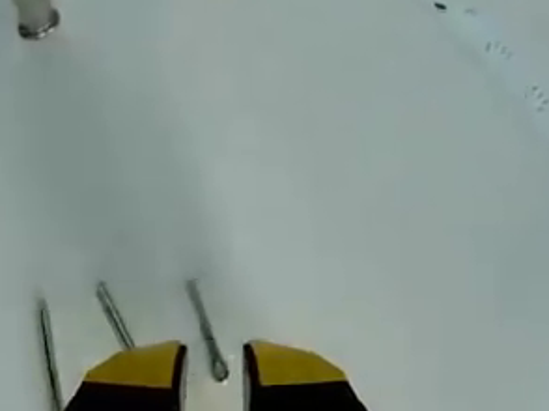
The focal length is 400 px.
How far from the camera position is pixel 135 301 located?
0.13 metres

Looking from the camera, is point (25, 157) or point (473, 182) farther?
point (473, 182)

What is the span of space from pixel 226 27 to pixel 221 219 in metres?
0.11

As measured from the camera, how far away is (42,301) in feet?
0.41

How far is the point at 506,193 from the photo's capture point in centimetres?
18.5

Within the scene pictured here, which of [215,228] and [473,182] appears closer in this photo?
[215,228]

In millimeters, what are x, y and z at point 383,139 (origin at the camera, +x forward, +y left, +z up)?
(182, -53, 30)

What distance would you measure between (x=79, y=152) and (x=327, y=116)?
11.3 cm

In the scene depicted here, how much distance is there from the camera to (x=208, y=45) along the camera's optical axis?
188 mm

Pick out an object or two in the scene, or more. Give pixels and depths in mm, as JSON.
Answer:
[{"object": "white counter", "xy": [357, 86], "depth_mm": 193}]

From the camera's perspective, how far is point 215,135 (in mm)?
166

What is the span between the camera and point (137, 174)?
5.99 inches

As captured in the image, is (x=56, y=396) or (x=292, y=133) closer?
(x=56, y=396)

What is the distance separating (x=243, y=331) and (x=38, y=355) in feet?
0.25

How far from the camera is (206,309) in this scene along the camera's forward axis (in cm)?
13.6

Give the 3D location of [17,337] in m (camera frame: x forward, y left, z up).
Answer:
(0.116, 0.090, -0.051)

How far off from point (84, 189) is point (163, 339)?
0.221ft

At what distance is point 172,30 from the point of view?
0.19 m
